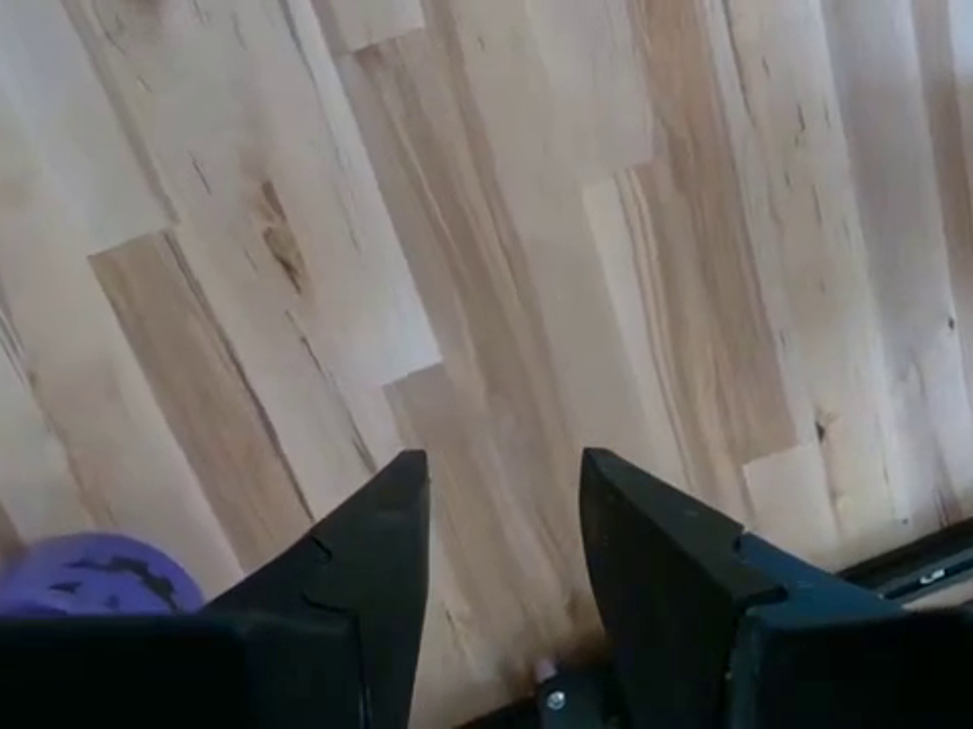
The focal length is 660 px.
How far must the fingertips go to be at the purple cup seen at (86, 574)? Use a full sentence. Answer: Right now, the purple cup seen at (86, 574) is 247 millimeters from the gripper tips.
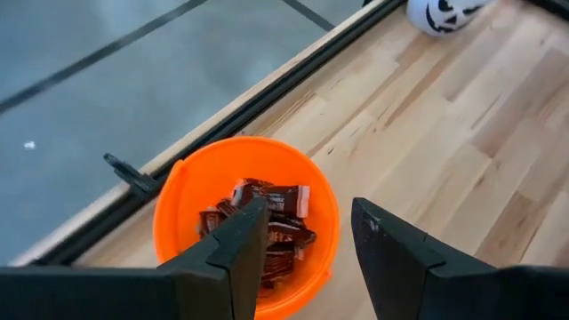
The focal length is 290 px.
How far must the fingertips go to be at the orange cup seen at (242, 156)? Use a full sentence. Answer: Right now, the orange cup seen at (242, 156) is 177 millimeters from the gripper tips.
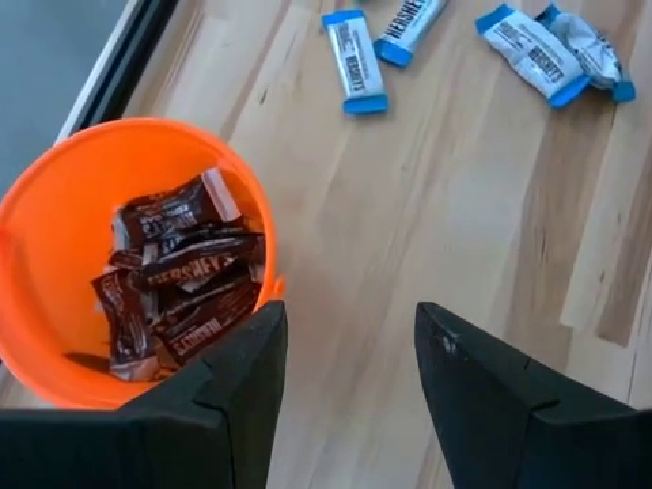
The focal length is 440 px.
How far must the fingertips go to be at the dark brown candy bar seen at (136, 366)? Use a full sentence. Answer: Right now, the dark brown candy bar seen at (136, 366) is 181 millimeters from the gripper tips.
